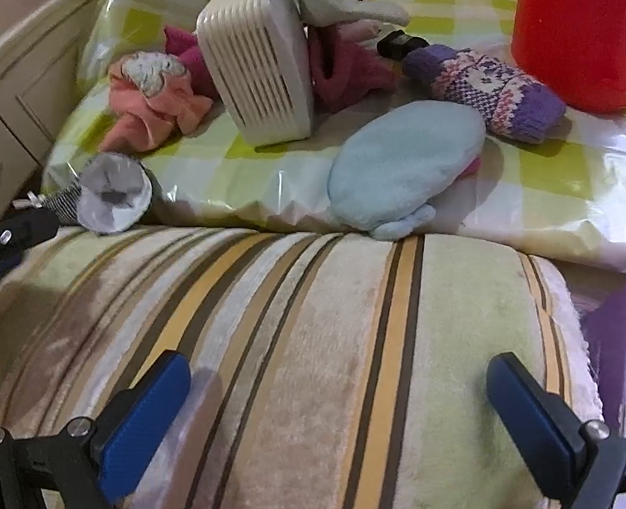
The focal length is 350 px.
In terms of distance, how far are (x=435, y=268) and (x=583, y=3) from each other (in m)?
0.235

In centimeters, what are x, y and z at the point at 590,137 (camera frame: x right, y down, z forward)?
(21.5, -9.3, 20.4)

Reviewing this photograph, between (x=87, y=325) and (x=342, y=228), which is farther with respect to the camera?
(x=342, y=228)

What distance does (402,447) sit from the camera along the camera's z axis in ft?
0.291

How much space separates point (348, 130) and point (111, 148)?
0.747 ft

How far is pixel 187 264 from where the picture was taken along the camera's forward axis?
16.9 centimetres

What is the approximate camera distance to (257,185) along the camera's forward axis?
0.821 feet

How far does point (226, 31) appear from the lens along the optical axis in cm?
17.8

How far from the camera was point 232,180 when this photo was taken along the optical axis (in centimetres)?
25.9

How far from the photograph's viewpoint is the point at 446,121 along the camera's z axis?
0.192 meters

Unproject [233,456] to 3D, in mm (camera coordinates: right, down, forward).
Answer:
(-25, 62, 94)

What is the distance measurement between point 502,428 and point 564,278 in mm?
140

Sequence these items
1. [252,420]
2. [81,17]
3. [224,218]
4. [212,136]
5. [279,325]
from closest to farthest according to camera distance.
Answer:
1. [252,420]
2. [279,325]
3. [224,218]
4. [212,136]
5. [81,17]

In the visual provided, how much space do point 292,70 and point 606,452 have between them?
238 mm

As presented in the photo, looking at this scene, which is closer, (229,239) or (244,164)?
(229,239)

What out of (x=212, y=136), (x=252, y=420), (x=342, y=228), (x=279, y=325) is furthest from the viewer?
(x=212, y=136)

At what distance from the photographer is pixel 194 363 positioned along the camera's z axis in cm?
11.9

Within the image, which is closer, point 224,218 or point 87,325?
point 87,325

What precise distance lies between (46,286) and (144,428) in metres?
0.160

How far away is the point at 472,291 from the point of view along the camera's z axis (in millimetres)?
128

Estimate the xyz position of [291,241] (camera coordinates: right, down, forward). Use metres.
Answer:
(-0.011, -0.007, 0.185)

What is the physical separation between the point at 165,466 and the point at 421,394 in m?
0.084

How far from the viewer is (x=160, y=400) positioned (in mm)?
89
